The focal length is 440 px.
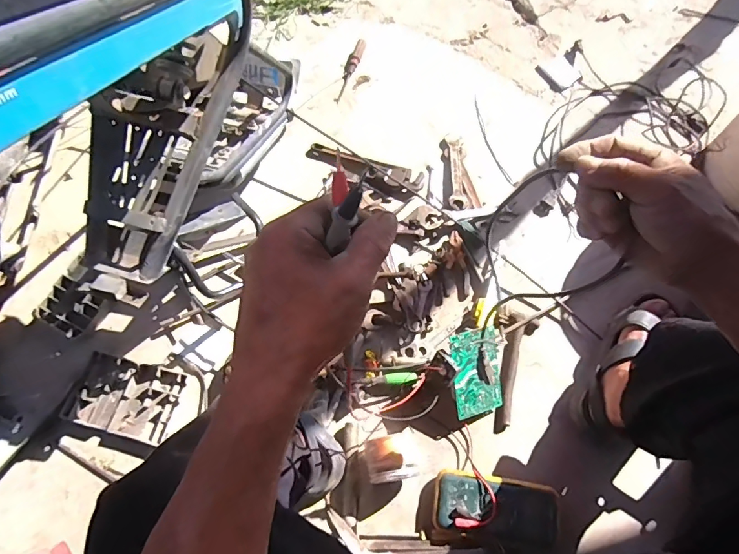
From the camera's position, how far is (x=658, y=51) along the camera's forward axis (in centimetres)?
113.6

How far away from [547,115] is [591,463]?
784 millimetres

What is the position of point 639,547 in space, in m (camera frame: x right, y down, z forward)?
(0.432, 0.434, 0.698)

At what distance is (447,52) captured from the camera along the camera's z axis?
3.837ft

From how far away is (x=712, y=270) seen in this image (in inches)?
12.00

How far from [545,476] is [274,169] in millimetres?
841

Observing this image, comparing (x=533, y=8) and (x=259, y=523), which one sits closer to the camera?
(x=259, y=523)

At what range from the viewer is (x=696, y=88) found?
1040mm

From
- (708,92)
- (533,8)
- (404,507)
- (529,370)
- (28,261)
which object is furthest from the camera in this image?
(533,8)

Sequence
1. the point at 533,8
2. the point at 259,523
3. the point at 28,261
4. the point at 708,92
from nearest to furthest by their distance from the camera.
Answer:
the point at 259,523 → the point at 28,261 → the point at 708,92 → the point at 533,8

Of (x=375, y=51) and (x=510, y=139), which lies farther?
(x=375, y=51)

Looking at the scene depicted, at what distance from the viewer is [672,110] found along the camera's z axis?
1.038m

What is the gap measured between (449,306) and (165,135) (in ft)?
1.866

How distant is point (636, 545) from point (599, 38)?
3.857 ft

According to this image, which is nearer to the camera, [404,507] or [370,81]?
[404,507]

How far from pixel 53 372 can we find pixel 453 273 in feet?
2.614

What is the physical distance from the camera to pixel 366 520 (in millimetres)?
713

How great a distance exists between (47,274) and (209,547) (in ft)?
3.115

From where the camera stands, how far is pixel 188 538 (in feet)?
0.701

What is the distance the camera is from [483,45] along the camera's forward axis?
118.5 cm

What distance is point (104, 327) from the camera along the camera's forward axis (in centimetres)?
87.1

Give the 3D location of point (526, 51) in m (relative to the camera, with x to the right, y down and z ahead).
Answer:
(0.421, -0.604, 1.166)

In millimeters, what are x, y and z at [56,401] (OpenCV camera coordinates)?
(-577, 231, 804)
